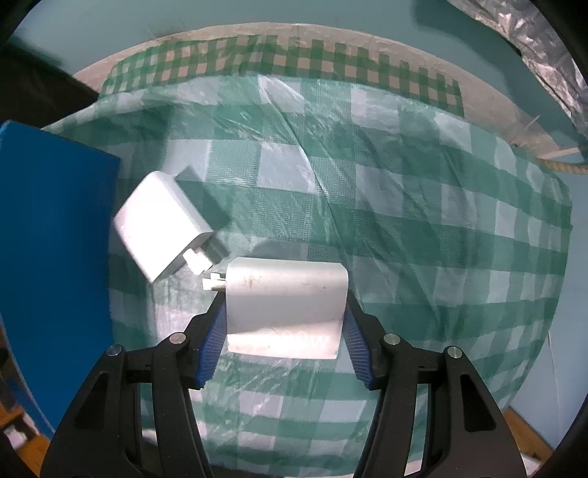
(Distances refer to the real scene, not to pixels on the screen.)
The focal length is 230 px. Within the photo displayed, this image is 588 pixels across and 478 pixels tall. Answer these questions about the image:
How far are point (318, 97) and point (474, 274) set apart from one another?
17.4 centimetres

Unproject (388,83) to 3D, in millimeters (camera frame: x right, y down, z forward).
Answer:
(261, -390, 431)

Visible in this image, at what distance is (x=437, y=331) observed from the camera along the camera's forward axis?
133 mm

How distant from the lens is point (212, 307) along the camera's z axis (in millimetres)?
98

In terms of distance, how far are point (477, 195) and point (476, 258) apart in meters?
0.049

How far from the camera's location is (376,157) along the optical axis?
13.0cm

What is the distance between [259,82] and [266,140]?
0.046 metres

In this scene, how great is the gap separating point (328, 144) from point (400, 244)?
0.078 meters

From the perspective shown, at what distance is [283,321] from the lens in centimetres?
10.9

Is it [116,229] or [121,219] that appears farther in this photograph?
[116,229]

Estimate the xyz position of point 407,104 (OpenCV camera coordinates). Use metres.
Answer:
(0.088, -0.096, 0.125)

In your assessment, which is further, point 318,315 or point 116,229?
point 116,229

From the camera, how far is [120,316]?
0.475 ft

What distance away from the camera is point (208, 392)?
14.5cm

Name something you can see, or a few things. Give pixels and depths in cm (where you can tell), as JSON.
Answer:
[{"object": "white power adapter", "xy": [287, 294], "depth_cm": 10.8}, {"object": "box", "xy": [51, 239]}, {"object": "green checked tablecloth", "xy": [404, 220], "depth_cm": 13.1}]

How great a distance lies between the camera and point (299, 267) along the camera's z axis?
0.113 metres

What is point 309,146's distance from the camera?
131mm

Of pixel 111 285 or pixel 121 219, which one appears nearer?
pixel 121 219
